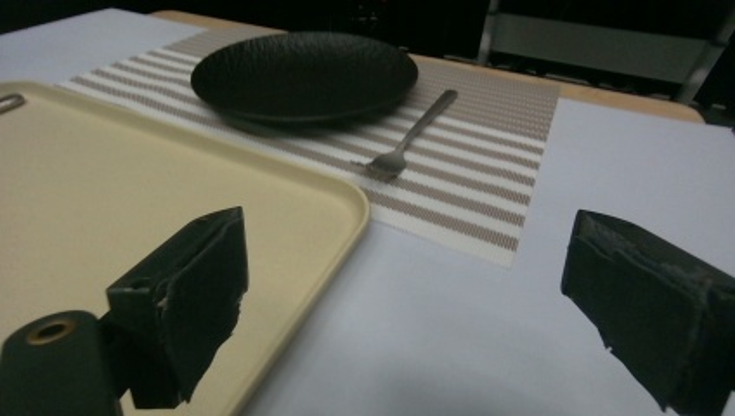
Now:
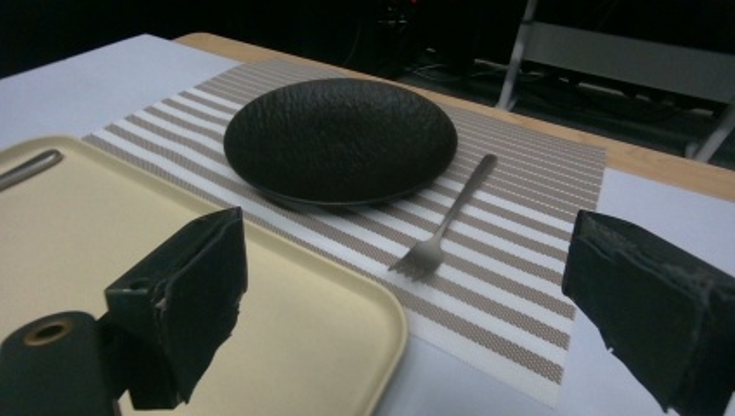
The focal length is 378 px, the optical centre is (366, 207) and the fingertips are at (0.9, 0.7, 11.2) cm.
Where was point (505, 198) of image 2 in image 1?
[465, 121]
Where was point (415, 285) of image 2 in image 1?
[378, 185]
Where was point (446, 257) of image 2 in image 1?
[409, 165]
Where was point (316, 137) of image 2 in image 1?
[282, 78]
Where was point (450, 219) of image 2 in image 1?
[412, 137]
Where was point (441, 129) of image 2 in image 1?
[403, 67]
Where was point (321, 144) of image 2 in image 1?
[287, 83]
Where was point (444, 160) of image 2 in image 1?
[405, 87]
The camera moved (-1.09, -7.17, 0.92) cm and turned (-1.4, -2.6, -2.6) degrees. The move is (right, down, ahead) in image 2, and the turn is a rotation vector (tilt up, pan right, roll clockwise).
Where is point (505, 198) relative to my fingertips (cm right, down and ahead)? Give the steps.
Same point in image 1: (465, 121)
Lens distortion: small
With the camera's turn undone = (465, 121) rotated by (1.4, 2.6, 2.6) degrees = (488, 115)
Shift in y = 115 − 198 = -83 px
Pixels from centre = 115 − 207 = -92 px
Depth = (focal length × move down − pixels from centre × move ahead) ÷ shift = (378 × (-7.17) − (-92) × 0.92) ÷ (-83) = (-2710.26 − (-84.64)) ÷ (-83) = -2625.62 ÷ (-83) = 31.6 cm
Right of the camera = (x − centre x) × depth ÷ focal length = (505 − 366) × 31.6 ÷ 378 = 11.6 cm
Down from the camera = (y − centre y) × depth ÷ focal length = (198 − 207) × 31.6 ÷ 378 = -0.8 cm
Offset = (right, down, depth) − fingertips = (11.6, -0.8, 31.6) − (0.9, 0.7, 11.2) = (10.7, -1.5, 20.4) cm
If I closed now, would that point be between the fingertips? no
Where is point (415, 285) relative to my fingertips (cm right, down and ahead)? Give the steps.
Same point in image 1: (378, 185)
Lens distortion: small
With the camera's turn undone = (378, 185) rotated by (1.4, 2.6, 2.6) degrees = (396, 177)
Shift in y = 177 − 285 = -108 px
Pixels from centre = 177 − 207 = -30 px
Depth = (focal length × move down − pixels from centre × move ahead) ÷ shift = (378 × (-7.17) − (-30) × 0.92) ÷ (-108) = (-2710.26 − (-27.6)) ÷ (-108) = -2682.66 ÷ (-108) = 24.8 cm
Right of the camera = (x − centre x) × depth ÷ focal length = (415 − 366) × 24.8 ÷ 378 = 3.2 cm
Down from the camera = (y − centre y) × depth ÷ focal length = (285 − 207) × 24.8 ÷ 378 = 5.1 cm
Offset = (right, down, depth) − fingertips = (3.2, 5.1, 24.8) − (0.9, 0.7, 11.2) = (2.3, 4.4, 13.6) cm
If I closed now, would that point be between the fingertips? no
